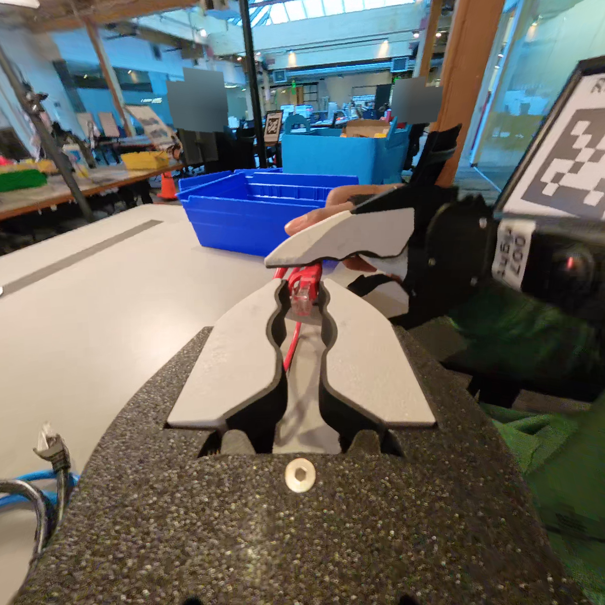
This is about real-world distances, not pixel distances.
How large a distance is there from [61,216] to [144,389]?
2.129 m

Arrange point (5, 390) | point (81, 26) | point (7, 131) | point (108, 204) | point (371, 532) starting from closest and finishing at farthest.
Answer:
point (371, 532) → point (5, 390) → point (108, 204) → point (7, 131) → point (81, 26)

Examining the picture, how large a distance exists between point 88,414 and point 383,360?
0.280 m

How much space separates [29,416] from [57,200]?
5.975 ft

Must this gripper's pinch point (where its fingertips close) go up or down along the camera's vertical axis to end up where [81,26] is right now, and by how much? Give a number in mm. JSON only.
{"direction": "up", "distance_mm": 5427}

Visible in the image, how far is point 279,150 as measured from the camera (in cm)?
351.8

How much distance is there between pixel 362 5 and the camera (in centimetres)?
459.4

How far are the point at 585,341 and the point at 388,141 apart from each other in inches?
30.49

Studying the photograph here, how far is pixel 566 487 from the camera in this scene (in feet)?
0.606

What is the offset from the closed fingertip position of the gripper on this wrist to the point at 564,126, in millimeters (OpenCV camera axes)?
(470, -305, 310)

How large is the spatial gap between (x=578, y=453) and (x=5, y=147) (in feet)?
14.552

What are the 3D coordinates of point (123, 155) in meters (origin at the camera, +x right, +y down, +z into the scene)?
(-1.459, -1.197, 2.071)

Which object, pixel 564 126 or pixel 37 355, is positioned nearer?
pixel 37 355

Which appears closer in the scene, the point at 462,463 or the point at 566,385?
the point at 462,463

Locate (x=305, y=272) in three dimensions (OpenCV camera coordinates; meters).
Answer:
(0.002, -0.017, 0.139)

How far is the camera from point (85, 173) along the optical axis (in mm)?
1827

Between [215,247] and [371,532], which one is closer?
[371,532]

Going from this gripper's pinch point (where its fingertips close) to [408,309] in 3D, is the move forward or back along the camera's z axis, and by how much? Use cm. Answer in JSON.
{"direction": "forward", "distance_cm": 3.1}

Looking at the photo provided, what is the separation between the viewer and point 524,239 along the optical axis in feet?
0.471

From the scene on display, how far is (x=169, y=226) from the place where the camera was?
627 millimetres

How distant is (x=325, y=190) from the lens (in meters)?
0.541

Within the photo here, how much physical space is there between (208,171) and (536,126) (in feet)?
13.152

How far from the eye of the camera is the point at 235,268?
1.443 ft

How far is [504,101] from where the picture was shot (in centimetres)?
381.0

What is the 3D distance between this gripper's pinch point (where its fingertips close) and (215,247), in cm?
41.4

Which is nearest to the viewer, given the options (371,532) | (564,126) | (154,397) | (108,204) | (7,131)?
(371,532)

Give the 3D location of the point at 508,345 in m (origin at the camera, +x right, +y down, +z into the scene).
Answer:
(0.231, 0.049, 0.285)
